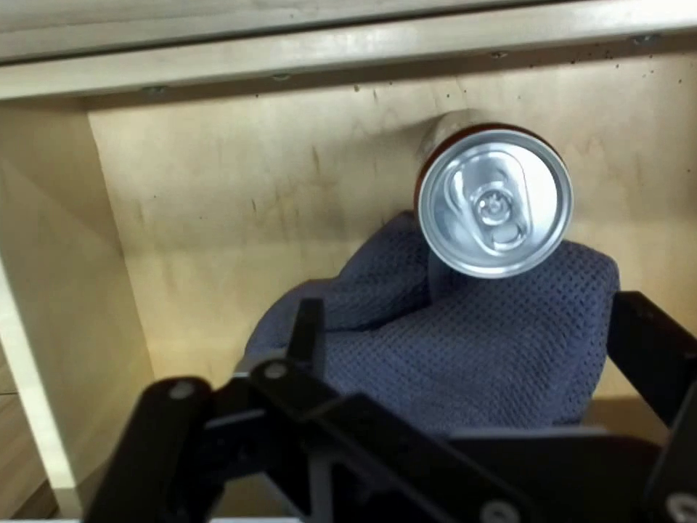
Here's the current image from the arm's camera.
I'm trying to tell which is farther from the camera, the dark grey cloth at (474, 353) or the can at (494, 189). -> dark grey cloth
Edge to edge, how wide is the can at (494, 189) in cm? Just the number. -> 5.5
